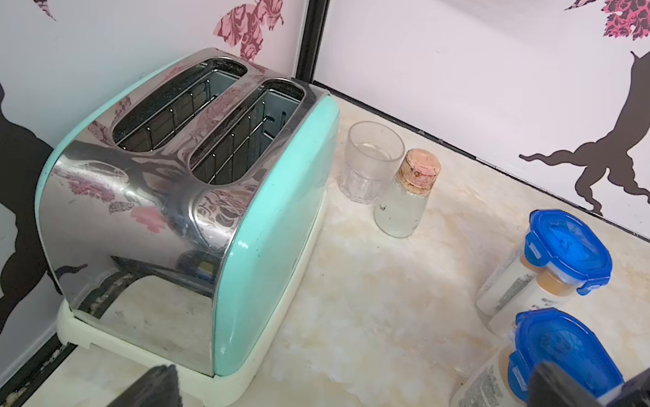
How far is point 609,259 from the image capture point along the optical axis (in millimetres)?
369

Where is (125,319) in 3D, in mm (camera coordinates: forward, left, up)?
(311, 156, -84)

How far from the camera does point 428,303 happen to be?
1.525 ft

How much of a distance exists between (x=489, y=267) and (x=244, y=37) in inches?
18.16

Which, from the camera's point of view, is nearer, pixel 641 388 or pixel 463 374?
pixel 641 388

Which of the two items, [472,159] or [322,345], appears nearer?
[322,345]

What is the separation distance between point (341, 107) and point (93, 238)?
0.524m

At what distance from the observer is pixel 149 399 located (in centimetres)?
9.0

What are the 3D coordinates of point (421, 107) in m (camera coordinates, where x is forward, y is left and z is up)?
(0.721, -0.194, 0.180)

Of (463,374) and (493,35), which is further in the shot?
(493,35)

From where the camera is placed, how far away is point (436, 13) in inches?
24.18

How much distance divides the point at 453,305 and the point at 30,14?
483 millimetres

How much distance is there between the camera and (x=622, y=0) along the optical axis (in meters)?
0.514

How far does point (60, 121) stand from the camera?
310 millimetres

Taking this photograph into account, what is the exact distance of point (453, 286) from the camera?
0.490 m

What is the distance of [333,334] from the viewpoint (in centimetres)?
41.5

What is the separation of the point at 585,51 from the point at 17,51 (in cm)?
71.9

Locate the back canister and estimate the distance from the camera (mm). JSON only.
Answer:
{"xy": [500, 286], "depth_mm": 431}
